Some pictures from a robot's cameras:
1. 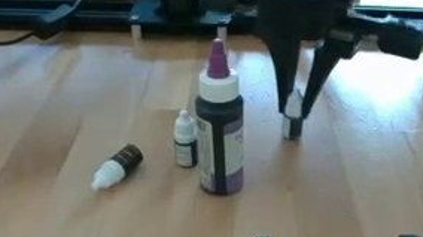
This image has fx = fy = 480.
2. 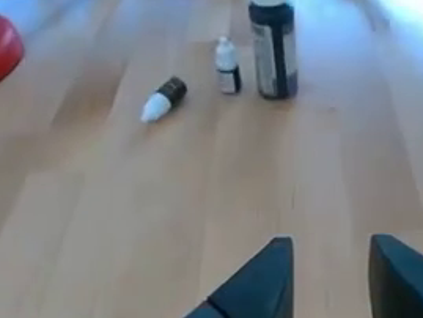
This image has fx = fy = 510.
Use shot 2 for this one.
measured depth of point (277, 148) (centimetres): 37.6
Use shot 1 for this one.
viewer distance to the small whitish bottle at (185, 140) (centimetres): 39.4
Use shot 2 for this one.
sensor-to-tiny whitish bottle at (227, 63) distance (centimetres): 41.6
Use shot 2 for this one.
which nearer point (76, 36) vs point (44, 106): point (44, 106)
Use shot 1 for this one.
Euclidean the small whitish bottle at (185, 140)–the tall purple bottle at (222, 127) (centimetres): 6.1
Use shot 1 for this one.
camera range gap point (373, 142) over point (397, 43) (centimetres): 8.2
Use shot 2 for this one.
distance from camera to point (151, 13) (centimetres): 56.5
